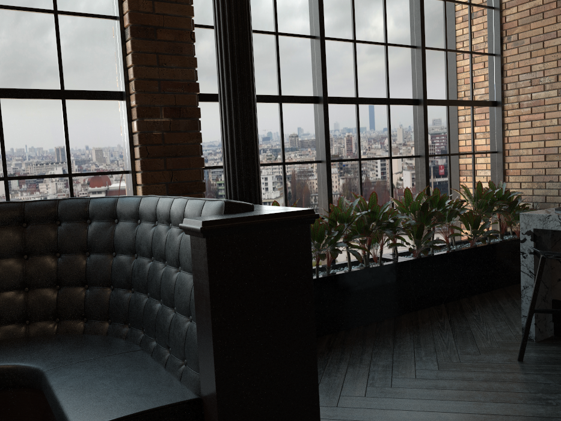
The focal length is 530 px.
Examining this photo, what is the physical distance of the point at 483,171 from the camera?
5.89 m

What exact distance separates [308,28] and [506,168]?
2.87 meters

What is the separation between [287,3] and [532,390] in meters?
3.39

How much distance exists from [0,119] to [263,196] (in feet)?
6.51

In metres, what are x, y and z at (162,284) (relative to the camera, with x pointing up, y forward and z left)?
(-0.33, 2.39, 0.53)

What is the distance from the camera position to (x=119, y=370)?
87.7 inches

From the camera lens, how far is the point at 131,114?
3.72 m

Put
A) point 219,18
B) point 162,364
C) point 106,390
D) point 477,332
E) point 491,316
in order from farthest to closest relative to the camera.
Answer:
1. point 491,316
2. point 477,332
3. point 219,18
4. point 162,364
5. point 106,390

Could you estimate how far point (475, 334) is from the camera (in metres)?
3.93

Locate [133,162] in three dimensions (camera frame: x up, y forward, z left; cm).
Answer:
(34, 375, 104)

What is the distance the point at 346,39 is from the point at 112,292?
10.4 feet

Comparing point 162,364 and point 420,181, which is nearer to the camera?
point 162,364

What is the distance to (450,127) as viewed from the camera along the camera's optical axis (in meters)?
5.58

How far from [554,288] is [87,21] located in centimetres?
373

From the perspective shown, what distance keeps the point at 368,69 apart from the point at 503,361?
282cm

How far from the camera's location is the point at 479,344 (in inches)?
146

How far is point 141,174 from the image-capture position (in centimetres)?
366

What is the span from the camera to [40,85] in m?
3.49

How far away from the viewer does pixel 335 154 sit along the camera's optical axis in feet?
15.7

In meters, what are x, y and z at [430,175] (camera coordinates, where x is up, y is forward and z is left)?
(0.36, 5.45, -1.53)

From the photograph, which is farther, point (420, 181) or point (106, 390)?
point (420, 181)

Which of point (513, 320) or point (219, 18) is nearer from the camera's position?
point (219, 18)

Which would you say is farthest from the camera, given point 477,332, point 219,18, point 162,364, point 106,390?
point 477,332
